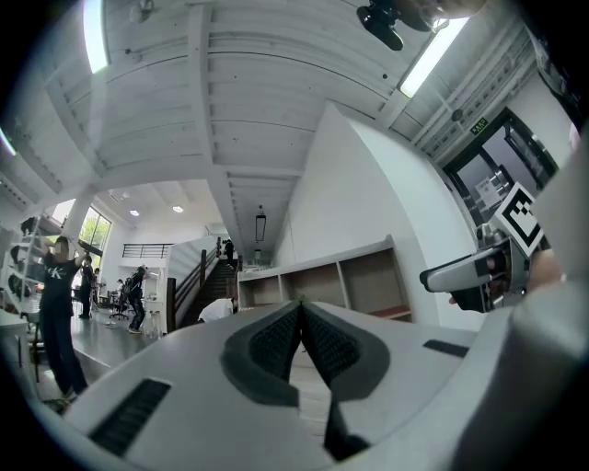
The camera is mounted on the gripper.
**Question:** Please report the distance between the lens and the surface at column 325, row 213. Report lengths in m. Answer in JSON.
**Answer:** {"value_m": 1.332}

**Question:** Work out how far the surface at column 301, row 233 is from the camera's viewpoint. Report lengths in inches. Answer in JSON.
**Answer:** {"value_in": 80.7}

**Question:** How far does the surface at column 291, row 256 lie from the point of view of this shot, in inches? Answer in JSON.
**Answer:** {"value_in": 103.8}

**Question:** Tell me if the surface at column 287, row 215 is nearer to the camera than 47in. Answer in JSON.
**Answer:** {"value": false}

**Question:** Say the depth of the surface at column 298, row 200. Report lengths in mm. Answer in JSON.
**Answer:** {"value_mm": 2122}

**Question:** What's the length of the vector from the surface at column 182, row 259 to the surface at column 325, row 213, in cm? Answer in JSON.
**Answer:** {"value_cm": 378.1}

